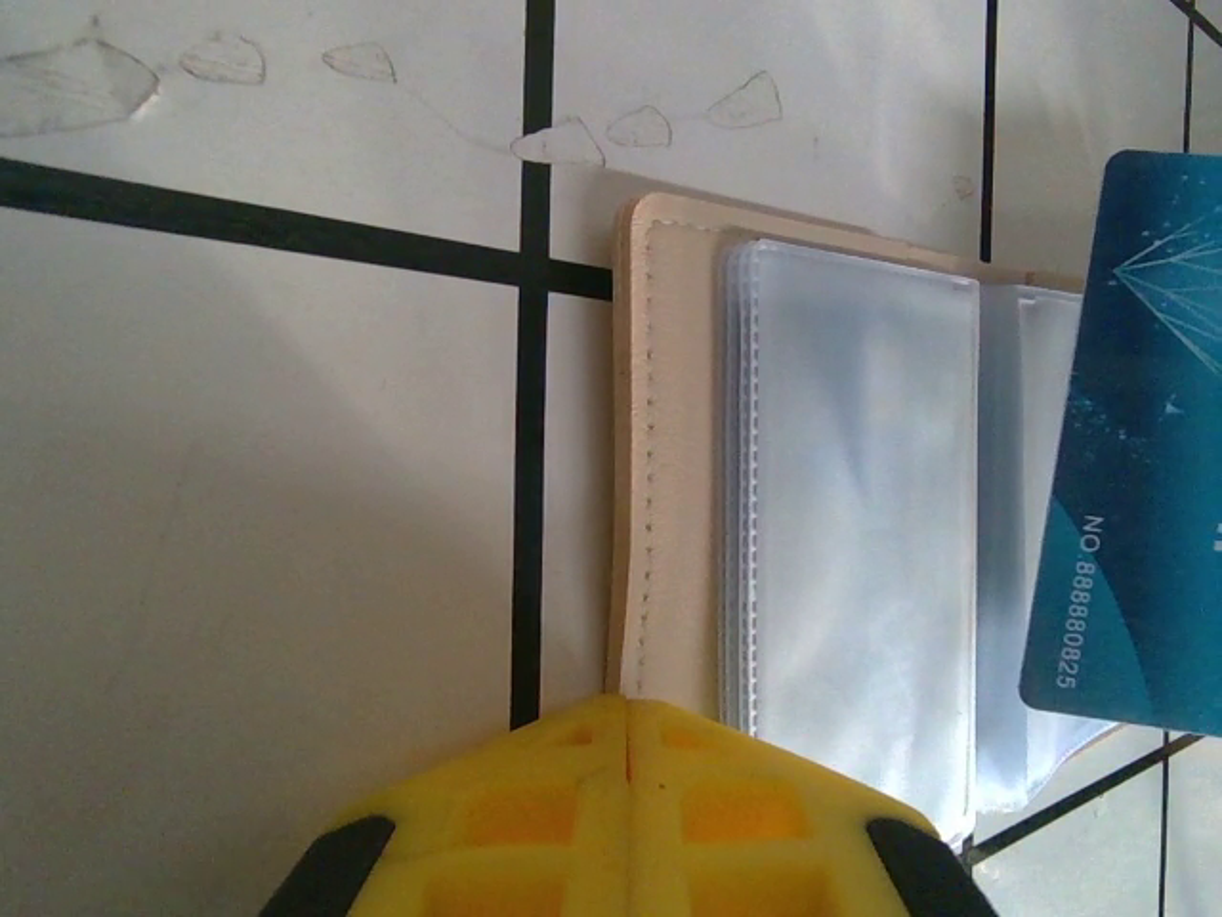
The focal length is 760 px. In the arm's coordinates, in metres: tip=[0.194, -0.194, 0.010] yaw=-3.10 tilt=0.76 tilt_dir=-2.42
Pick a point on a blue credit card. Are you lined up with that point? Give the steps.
Blue credit card: at (1127, 616)
Where the gripper would land, going straight down: (601, 729)
Gap right in the picture ≈ 0.075 m
Gap up in the picture ≈ 0.011 m
Picture right, in the arm's axes = (cos(yaw), sin(yaw)) = (cos(-3.10), sin(-3.10)) = (-0.999, -0.042)
Picture up, in the arm's axes = (-sin(yaw), cos(yaw)) = (0.042, -0.999)
Move = gap right × picture right + gap up × picture up = 0.075 × (-0.999, -0.042) + 0.011 × (0.042, -0.999) = (-0.074, -0.014) m
Goal = tip + move = (0.194, -0.194) + (-0.074, -0.014) = (0.120, -0.208) m
Distance to move = √((-0.074)² + (-0.014)²) = 0.075 m
Lined up (within 0.02 m)? 0.075 ≥ 0.02, so no
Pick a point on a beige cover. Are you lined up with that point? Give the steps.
Beige cover: at (673, 237)
Where the gripper would land, going straight down: (601, 729)
Gap right in the picture ≈ 0.008 m
Gap up in the picture ≈ 0.063 m
Picture right, in the arm's axes = (cos(yaw), sin(yaw)) = (cos(-3.10), sin(-3.10)) = (-0.999, -0.042)
Picture up, in the arm's axes = (-sin(yaw), cos(yaw)) = (0.042, -0.999)
Move = gap right × picture right + gap up × picture up = 0.008 × (-0.999, -0.042) + 0.063 × (0.042, -0.999) = (-0.005, -0.063) m
Goal = tip + move = (0.194, -0.194) + (-0.005, -0.063) = (0.189, -0.257) m
Distance to move = √((-0.005)² + (-0.063)²) = 0.063 m
Lined up (within 0.02 m)? 0.063 ≥ 0.02, so no
